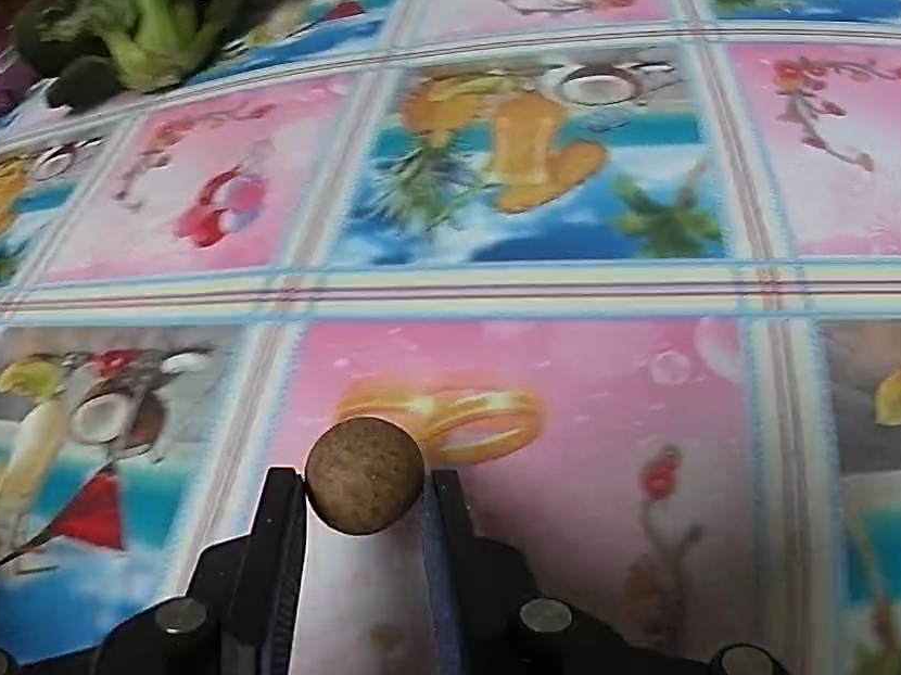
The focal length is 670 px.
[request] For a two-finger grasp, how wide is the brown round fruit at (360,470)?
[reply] 0.9 in
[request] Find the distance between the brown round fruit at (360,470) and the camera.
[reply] 4.5 in
